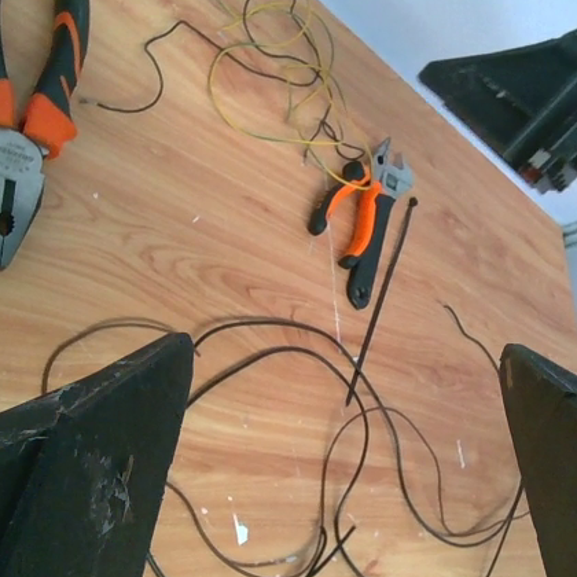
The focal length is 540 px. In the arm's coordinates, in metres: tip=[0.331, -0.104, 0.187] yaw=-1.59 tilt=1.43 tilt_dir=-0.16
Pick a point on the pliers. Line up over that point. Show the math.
Pliers: pixel (6, 183)
Spot straight below the gripper: (86, 437)
Error right in the image ≈ -0.073 m
Error up in the image ≈ 0.101 m
Image right, in the arm's axes = (cos(yaw), sin(yaw)) = (cos(-1.59), sin(-1.59)) = (-0.019, -1.000)
Image up, in the arm's axes = (-sin(yaw), cos(yaw)) = (1.000, -0.019)
Move = error right * image right + error up * image up = -0.073 * (-0.019, -1.000) + 0.101 * (1.000, -0.019) = (0.102, 0.071) m
Target = tip + move = (0.331, -0.104) + (0.102, 0.071) = (0.433, -0.033) m
Length of the move = sqrt(0.102^2 + 0.071^2) = 0.124 m
Lined up before moving (within 0.02 m)? 0.124 >= 0.02, so no
